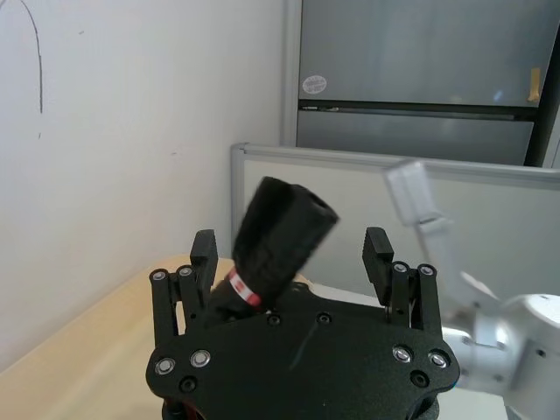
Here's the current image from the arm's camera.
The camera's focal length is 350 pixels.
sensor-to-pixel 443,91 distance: 38.0 inches.
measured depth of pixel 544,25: 33.9 inches.
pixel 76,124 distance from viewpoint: 16.8 inches.
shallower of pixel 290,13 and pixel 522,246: Pixel 522,246.
